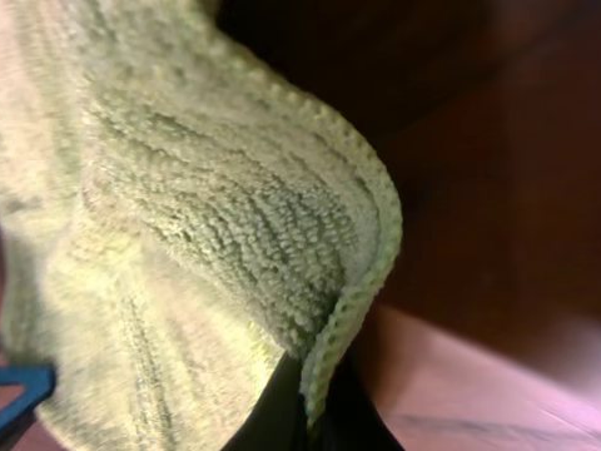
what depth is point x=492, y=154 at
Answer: The depth is 0.079 m.
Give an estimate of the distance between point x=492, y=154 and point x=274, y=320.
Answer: About 0.076 m.
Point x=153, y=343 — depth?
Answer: Its depth is about 0.183 m.
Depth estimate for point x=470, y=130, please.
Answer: Close to 0.080 m.
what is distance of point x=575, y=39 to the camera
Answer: It's roughly 0.066 m from the lens.
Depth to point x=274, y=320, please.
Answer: Approximately 0.122 m.
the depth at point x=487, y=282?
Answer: About 0.087 m.
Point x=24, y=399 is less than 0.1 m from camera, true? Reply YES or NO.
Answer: NO
